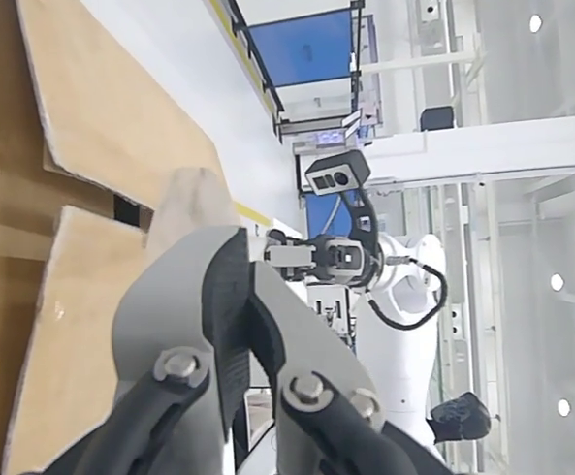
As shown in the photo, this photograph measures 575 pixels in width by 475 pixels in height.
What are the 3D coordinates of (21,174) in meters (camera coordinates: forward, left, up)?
(0.187, 0.112, 0.027)

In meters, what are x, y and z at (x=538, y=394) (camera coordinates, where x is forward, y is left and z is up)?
(6.303, -3.358, -2.100)

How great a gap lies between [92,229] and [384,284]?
414 millimetres

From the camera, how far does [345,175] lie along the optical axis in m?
0.521

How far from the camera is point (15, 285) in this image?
17.7cm

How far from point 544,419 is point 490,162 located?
352.8cm

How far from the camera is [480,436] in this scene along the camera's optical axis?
1.859m

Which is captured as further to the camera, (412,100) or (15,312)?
(412,100)

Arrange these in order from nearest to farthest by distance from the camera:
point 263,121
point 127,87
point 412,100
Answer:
point 127,87, point 263,121, point 412,100

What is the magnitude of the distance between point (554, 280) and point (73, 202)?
7005 mm

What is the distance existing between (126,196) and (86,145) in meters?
0.038

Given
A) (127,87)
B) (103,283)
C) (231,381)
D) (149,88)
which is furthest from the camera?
(149,88)

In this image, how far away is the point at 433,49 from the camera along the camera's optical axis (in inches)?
246.33

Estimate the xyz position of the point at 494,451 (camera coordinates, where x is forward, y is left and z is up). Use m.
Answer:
(6.683, -2.976, -3.082)

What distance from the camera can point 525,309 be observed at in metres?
6.438

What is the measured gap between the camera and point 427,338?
55.7 centimetres

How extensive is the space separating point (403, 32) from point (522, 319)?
4076 mm

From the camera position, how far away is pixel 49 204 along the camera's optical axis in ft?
0.659

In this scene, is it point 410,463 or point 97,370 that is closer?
point 410,463

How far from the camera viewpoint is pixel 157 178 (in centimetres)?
29.3

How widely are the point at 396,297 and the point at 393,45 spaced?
6.209 m

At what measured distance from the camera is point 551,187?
6.338m

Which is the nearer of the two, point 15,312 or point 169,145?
point 15,312
